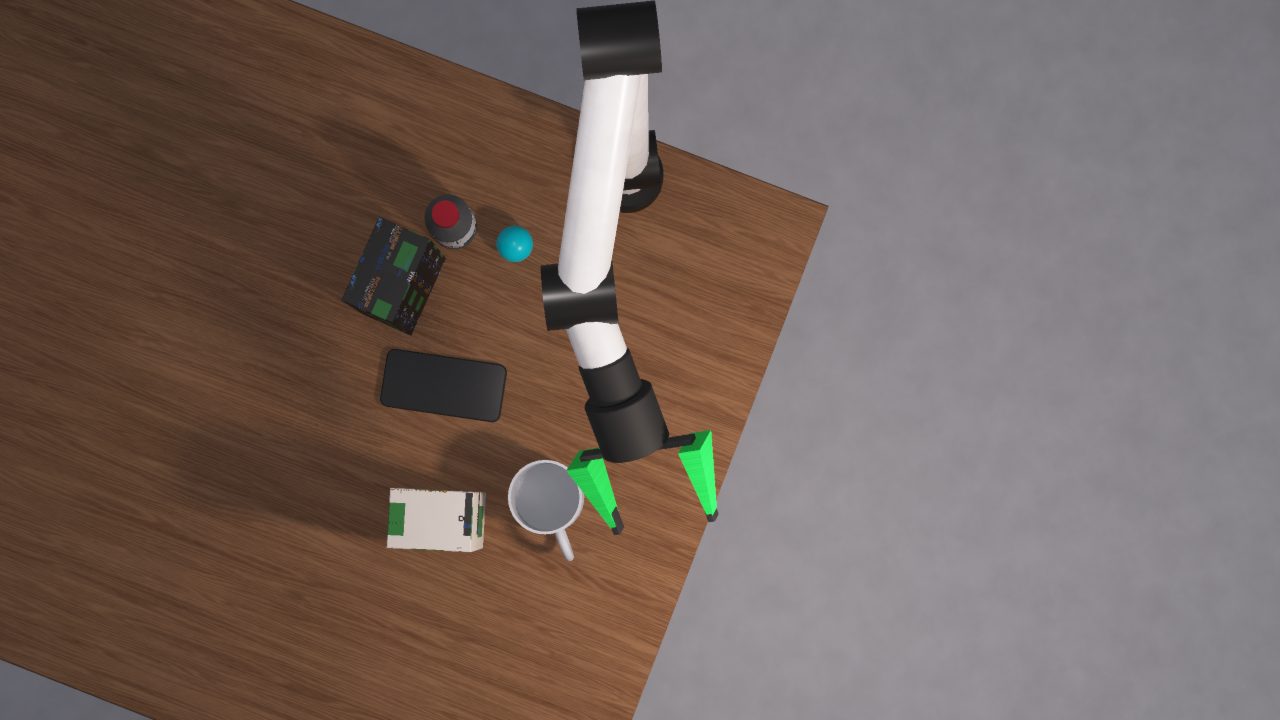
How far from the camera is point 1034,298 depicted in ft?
10.268

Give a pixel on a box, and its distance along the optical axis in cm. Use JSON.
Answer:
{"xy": [394, 276], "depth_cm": 218.3}

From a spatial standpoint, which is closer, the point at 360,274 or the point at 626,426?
the point at 626,426

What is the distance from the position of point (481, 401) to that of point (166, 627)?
45.3 centimetres

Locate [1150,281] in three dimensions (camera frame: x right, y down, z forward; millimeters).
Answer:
(802, -123, 3131)

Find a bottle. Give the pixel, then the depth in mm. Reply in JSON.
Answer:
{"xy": [450, 221], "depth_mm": 2252}

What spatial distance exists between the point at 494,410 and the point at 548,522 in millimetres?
146

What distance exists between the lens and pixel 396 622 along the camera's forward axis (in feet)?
7.655

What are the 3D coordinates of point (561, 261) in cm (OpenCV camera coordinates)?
(-7.6, -9.5, 192.6)

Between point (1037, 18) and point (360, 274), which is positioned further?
point (1037, 18)

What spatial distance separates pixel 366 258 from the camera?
2.184 meters

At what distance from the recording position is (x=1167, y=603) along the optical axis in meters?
3.097

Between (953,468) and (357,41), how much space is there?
1.234 metres

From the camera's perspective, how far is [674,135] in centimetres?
314.8

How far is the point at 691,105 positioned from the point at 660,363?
0.897 metres

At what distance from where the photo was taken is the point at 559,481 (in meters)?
2.340

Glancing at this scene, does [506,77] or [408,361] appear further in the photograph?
[506,77]

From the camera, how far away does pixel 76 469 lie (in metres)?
2.346

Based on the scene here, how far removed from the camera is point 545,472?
2341 mm
